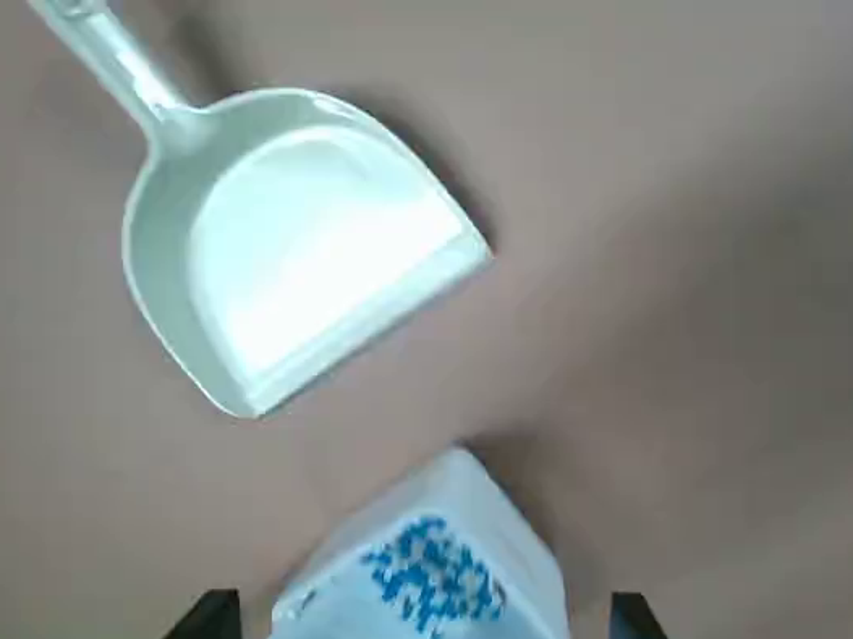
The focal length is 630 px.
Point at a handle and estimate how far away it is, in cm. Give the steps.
Position in the image: (91, 31)
Edges: (97, 77), (138, 42)
Apparent size = √((138 - 97)² + (77 - 42)²) = 54 px
True size ≈ 3.2 cm
Depth = focal length × true size / apparent size = 630 × 3.2 / 54 = 37.3 cm
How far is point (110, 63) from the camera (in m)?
0.367
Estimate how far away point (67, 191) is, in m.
0.457
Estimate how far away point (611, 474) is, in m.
0.468
